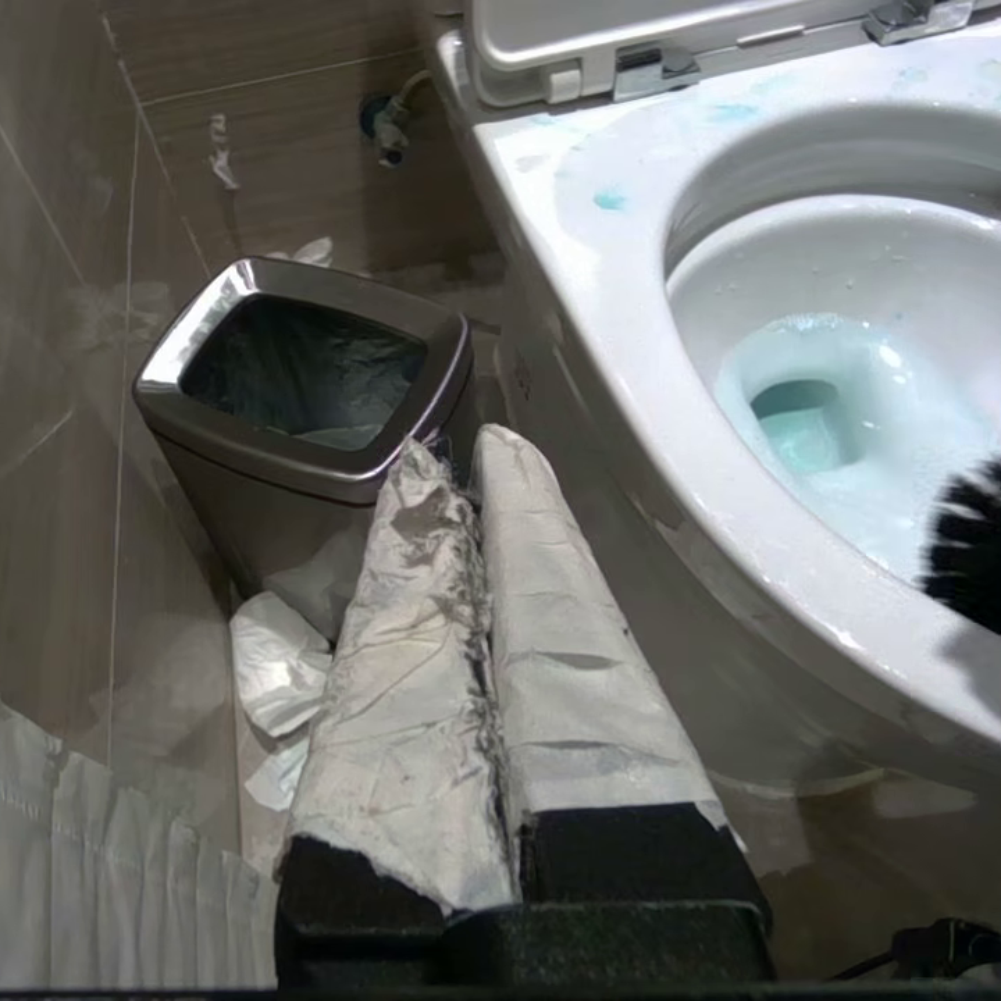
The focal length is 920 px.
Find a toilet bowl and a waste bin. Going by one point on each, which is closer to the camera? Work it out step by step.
Toilet bowl: pixel (818, 238), depth ≈ 57.2 cm
Waste bin: pixel (305, 370), depth ≈ 75.3 cm
Compare the depths: 57.2 < 75.3
Closer: toilet bowl
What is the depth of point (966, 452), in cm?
55.4
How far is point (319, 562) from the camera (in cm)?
69.3
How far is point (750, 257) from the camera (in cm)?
56.8
